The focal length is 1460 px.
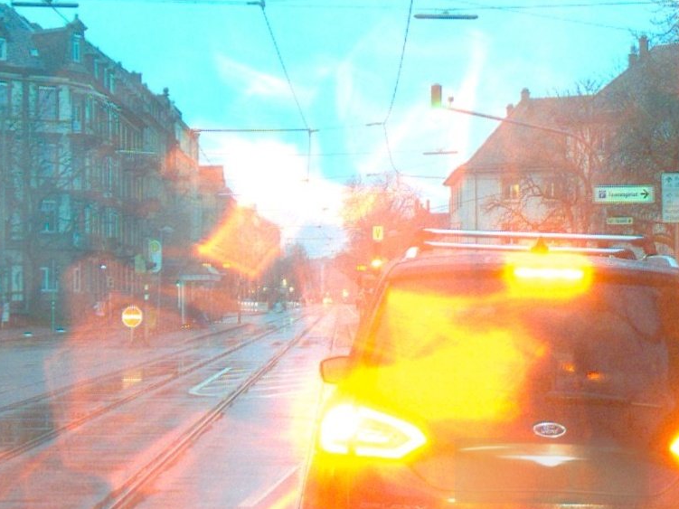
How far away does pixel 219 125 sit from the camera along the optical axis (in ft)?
156

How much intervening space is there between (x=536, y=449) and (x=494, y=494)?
214mm

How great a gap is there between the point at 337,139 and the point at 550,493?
43.0 m

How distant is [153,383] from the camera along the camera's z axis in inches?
1867

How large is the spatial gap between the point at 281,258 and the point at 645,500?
141 ft

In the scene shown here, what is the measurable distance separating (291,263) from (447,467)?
42811 millimetres

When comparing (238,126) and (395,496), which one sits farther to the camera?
(238,126)

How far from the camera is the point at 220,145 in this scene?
47.5 meters

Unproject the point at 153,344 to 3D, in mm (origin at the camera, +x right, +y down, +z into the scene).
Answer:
(-5933, 2768, 47569)

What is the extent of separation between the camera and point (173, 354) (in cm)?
4735

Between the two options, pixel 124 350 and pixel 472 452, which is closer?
pixel 472 452

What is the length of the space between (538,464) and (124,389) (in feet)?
141

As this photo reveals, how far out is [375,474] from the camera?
17.2 ft

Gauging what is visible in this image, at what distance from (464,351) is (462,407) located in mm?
195

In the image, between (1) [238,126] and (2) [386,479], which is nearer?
(2) [386,479]

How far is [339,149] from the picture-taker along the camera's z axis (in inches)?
1871

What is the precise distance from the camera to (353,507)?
5183 millimetres

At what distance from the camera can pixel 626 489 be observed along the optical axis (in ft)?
16.5

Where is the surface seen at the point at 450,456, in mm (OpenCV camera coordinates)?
(389, 674, 5080)

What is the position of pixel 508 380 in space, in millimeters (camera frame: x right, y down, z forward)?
(600, 425, 5161)

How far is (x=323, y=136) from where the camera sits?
48098mm
